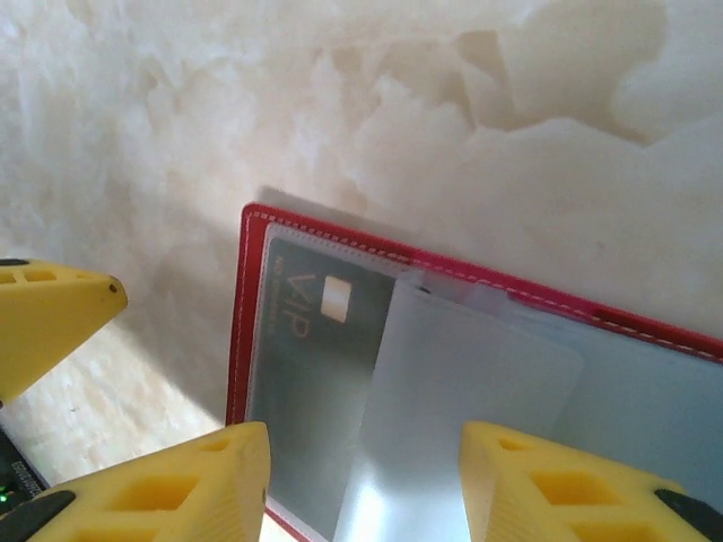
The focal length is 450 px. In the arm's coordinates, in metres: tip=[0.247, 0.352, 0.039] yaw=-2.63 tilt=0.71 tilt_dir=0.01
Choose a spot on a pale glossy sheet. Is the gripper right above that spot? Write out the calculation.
Pale glossy sheet: pixel (452, 385)
Spot straight below the gripper: (395, 422)
Offset right in the picture ≈ 0.013 m
Offset up in the picture ≈ 0.011 m
Picture right, in the arm's axes = (cos(yaw), sin(yaw)) = (cos(-2.63), sin(-2.63)) = (-0.872, -0.490)
Picture up, in the arm's axes = (-sin(yaw), cos(yaw)) = (0.490, -0.872)
Move = offset right × picture right + offset up × picture up = 0.013 × (-0.872, -0.490) + 0.011 × (0.490, -0.872) = (-0.006, -0.016) m
Target = tip + move = (0.247, 0.352) + (-0.006, -0.016) = (0.241, 0.336) m
Length of the move = √((-0.006)² + (-0.016)²) = 0.017 m
Lined up (within 0.02 m)? 0.017 < 0.02, so yes
